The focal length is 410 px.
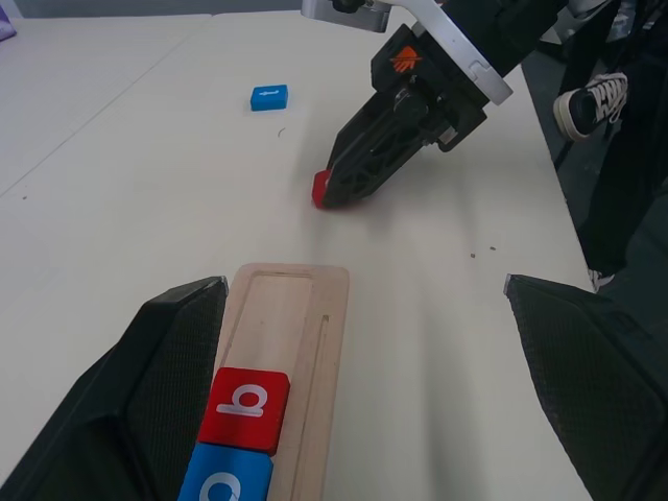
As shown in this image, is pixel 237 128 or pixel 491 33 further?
pixel 237 128

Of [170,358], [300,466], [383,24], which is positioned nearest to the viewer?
[170,358]

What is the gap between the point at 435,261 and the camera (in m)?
0.220

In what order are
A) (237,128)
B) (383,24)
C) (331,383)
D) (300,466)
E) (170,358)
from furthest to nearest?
(237,128), (383,24), (331,383), (300,466), (170,358)

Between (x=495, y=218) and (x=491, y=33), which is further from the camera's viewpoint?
(x=495, y=218)

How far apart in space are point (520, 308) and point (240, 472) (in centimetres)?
11.0

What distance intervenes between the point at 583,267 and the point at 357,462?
0.152 metres

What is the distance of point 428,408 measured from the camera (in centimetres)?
16.5

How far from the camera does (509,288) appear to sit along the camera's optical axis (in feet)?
0.341

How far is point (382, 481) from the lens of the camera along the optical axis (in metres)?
0.147

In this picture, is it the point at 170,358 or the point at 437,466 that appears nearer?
the point at 170,358

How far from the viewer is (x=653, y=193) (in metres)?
0.895

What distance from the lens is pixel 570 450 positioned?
0.077 meters

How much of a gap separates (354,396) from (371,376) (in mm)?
12

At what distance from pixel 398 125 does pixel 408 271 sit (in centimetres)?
7.5

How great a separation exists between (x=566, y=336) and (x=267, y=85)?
1.231 ft

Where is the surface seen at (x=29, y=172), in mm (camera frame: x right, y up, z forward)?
(-234, 61, 315)

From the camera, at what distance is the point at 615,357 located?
0.066 metres

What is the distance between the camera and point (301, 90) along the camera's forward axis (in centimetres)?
38.0

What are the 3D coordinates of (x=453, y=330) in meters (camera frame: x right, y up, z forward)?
(0.056, -0.036, 0.190)

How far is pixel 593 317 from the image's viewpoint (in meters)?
0.072

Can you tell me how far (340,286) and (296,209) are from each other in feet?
0.236

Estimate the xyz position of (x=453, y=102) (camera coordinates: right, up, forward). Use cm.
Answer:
(5.7, 7.0, 19.3)
